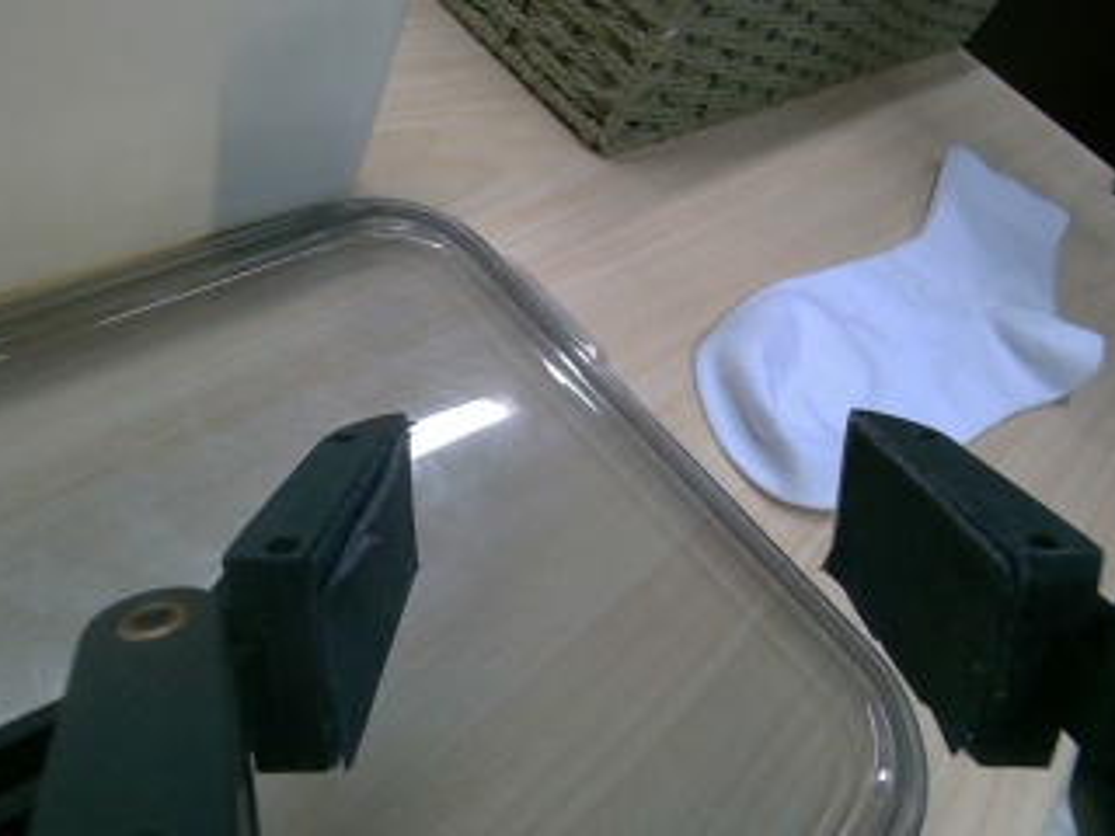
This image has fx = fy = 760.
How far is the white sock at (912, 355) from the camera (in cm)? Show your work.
Real size: about 7.9 cm
Edge pixels: (846, 264), (972, 436)
Size in the image = sqrt((972 - 846)^2 + (436 - 264)^2) = 213 px
Distance from the camera = focal length * real size / size in the image = 760 * 7.9 / 213 = 28.2 cm
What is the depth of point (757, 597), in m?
0.187
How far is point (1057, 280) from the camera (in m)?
0.354
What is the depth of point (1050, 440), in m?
0.278
